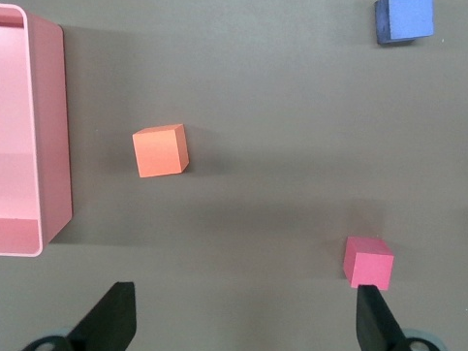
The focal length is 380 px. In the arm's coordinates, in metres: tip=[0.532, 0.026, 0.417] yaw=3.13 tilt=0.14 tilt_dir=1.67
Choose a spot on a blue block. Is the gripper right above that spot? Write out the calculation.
Blue block: at (405, 15)
Spot straight below the gripper: (260, 129)
Gap right in the image ≈ 0.196 m
Gap up in the image ≈ 0.158 m
Image right, in the arm's axes = (cos(yaw), sin(yaw)) = (cos(3.13), sin(3.13)) = (-1.000, 0.012)
Image up, in the arm's axes = (-sin(yaw), cos(yaw)) = (-0.012, -1.000)
Move = gap right × image right + gap up × image up = 0.196 × (-1.000, 0.012) + 0.158 × (-0.012, -1.000) = (-0.198, -0.156) m
New position = tip + move = (0.532, 0.026) + (-0.198, -0.156) = (0.334, -0.130) m
Distance to move = √((-0.198)² + (-0.156)²) = 0.252 m
Lined up (within 0.02 m)? 0.252 ≥ 0.02, so no
